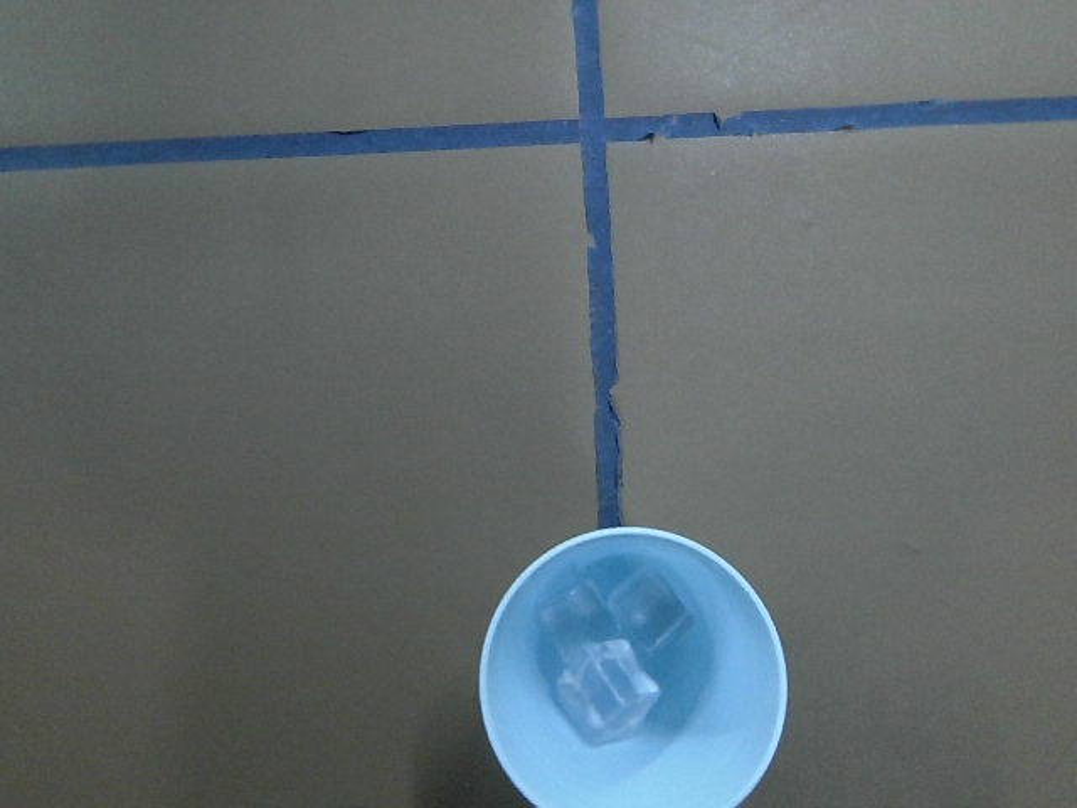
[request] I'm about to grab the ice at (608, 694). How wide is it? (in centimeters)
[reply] about 3.0 cm
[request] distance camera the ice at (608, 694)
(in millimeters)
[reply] about 266 mm
